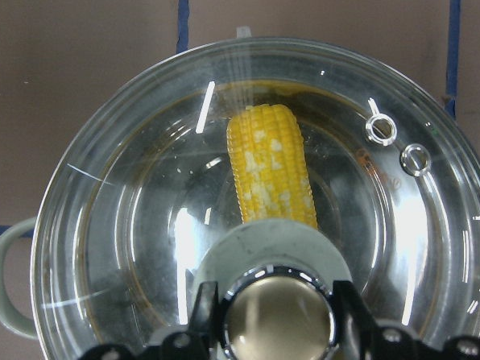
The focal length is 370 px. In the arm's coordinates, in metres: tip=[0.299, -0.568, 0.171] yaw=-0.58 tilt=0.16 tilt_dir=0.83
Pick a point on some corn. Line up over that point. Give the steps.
Corn: at (264, 136)
Going straight down, the gripper lands at: (274, 301)
Error right in the picture ≈ 0.002 m
Error up in the picture ≈ 0.080 m
Picture right, in the arm's axes = (cos(yaw), sin(yaw)) = (cos(-0.58), sin(-0.58)) = (0.836, -0.548)
Picture up, in the arm's axes = (-sin(yaw), cos(yaw)) = (0.548, 0.836)
Move = error right × picture right + error up × picture up = 0.002 × (0.836, -0.548) + 0.080 × (0.548, 0.836) = (0.046, 0.066) m
Goal = tip + move = (0.299, -0.568) + (0.046, 0.066) = (0.345, -0.502) m
Distance to move = √(0.046² + 0.066²) = 0.080 m
Lined up already (within 0.02 m)? 0.080 ≥ 0.02, so no
